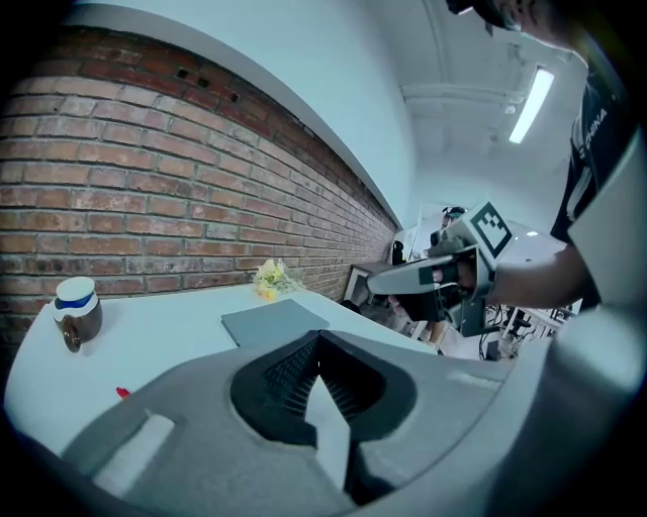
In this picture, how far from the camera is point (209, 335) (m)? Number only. 0.24
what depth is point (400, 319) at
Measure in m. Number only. 2.13
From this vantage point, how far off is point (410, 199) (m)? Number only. 2.57
